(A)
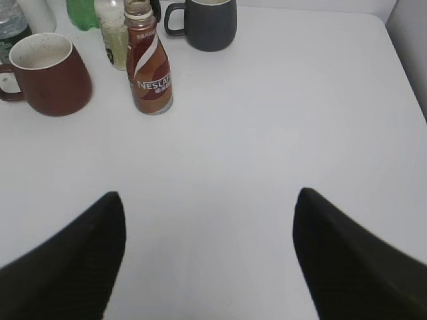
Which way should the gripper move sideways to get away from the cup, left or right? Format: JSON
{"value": "right"}

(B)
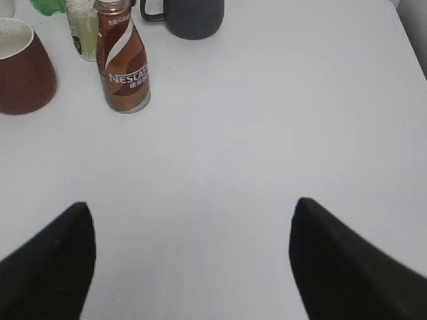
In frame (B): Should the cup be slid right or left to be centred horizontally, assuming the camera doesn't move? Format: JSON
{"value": "right"}

